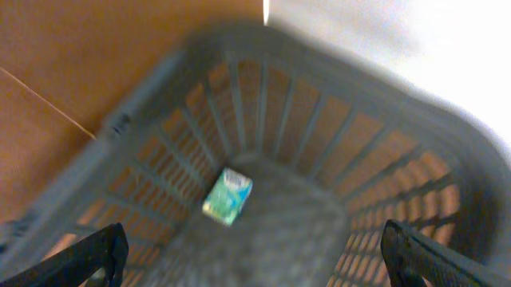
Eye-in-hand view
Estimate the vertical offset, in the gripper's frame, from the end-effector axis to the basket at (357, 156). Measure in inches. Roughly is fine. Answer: 3 inches down
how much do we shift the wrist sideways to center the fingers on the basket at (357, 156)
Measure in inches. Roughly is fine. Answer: 5 inches right
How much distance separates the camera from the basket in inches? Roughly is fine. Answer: About 12 inches
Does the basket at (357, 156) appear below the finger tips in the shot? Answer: No
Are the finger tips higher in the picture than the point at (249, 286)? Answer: Yes
